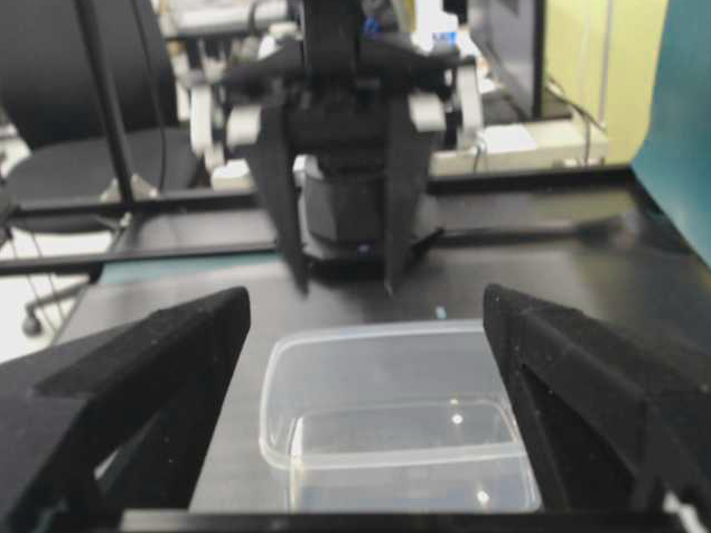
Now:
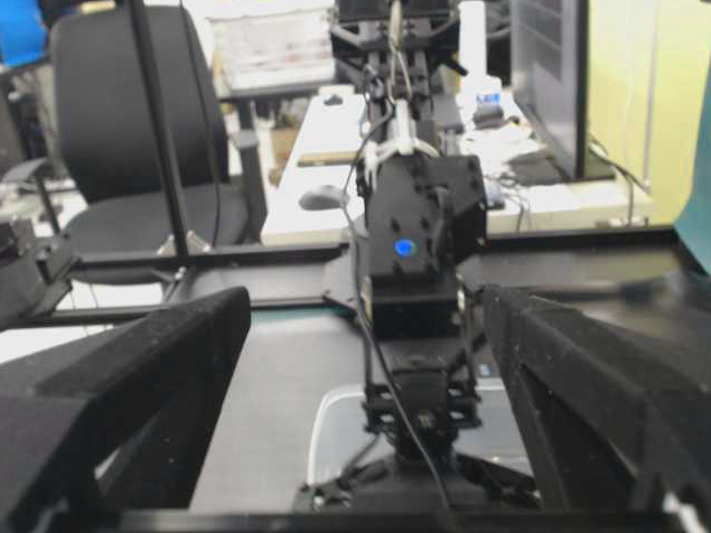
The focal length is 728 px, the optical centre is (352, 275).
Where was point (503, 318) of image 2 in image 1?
on the gripper
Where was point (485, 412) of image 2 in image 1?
[442, 355]
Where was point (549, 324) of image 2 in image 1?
on the gripper
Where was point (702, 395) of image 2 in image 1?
on the gripper
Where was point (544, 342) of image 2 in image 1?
on the gripper
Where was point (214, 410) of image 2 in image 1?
on the gripper
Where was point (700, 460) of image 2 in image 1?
on the gripper
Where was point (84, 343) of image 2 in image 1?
on the gripper
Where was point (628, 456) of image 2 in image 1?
on the gripper
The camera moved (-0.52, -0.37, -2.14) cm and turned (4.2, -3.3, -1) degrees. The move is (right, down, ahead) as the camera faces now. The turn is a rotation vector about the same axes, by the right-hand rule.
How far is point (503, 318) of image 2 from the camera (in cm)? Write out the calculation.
In image 1: it moves with the camera, so can't triangulate
Depth by eye ≈ 13.9 cm
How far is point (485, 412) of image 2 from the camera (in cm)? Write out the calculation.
In image 1: (442, 355)
Lens distortion: small
With the camera's turn undone = (442, 355) rotated by (-4.2, 3.3, 1) degrees = (484, 412)
Disparity in x = 484 − 485 = -1 px, too small to triangulate
Depth by eye ≈ 59.0 cm
